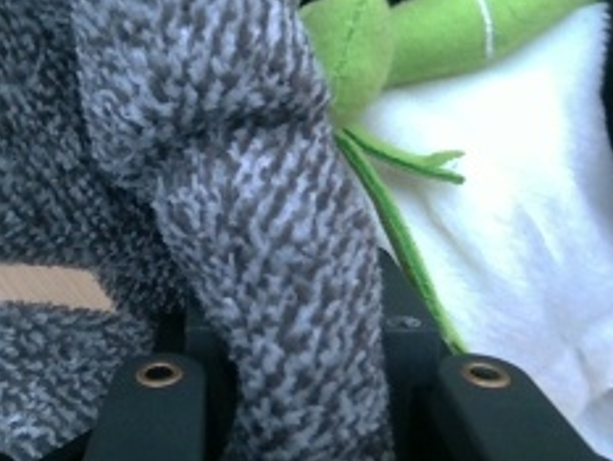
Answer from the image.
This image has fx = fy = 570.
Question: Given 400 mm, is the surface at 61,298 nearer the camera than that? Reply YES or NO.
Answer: YES

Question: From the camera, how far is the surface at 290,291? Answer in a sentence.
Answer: It's about 71 mm away.

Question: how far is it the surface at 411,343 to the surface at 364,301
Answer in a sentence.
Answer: I'd say 11 mm.

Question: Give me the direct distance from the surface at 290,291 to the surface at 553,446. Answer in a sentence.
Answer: It's about 33 mm.

